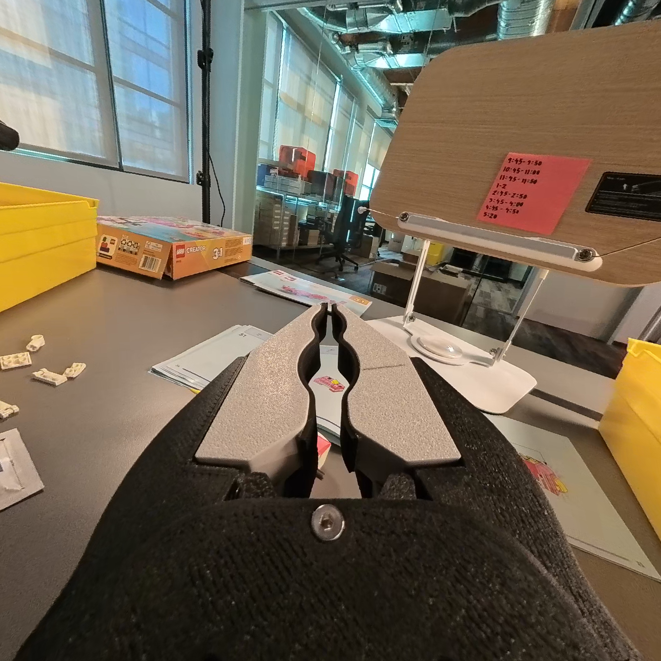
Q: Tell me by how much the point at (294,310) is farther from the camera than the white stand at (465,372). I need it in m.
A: 0.090
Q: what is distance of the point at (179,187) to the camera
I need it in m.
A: 3.063
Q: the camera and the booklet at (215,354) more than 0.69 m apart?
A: No
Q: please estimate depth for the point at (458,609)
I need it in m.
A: 0.041
